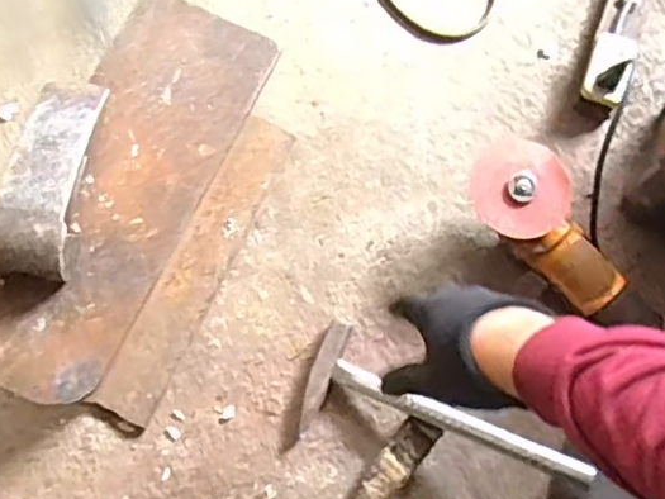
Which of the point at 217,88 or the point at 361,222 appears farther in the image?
the point at 361,222

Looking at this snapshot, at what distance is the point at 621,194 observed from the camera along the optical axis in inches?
32.68

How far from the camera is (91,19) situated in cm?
85.7

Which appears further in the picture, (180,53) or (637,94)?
(637,94)

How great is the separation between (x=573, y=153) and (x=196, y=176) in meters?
0.48

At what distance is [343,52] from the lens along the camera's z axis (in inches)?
33.80

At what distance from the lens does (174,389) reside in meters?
0.76

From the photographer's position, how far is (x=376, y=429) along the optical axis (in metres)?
0.77

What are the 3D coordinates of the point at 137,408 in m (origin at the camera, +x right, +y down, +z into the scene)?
(-0.200, 0.163, 0.751)

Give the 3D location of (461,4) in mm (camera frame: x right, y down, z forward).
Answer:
(155, -295, 879)

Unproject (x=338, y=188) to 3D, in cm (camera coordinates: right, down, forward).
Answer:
(0.7, -6.9, 82.0)

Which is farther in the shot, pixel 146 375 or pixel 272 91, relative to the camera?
pixel 272 91

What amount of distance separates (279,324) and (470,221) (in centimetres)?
23.8

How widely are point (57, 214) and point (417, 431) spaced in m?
0.42

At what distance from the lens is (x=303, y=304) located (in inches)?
31.13

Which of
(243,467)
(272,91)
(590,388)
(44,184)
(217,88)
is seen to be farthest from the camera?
(272,91)

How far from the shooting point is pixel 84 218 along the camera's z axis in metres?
0.54

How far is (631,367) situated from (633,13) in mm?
615

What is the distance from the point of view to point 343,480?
75.0 cm

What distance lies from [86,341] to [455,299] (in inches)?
10.50

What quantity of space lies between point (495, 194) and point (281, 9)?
0.34m

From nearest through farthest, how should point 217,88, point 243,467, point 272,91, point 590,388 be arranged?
1. point 590,388
2. point 217,88
3. point 243,467
4. point 272,91

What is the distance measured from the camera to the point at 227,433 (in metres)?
0.76
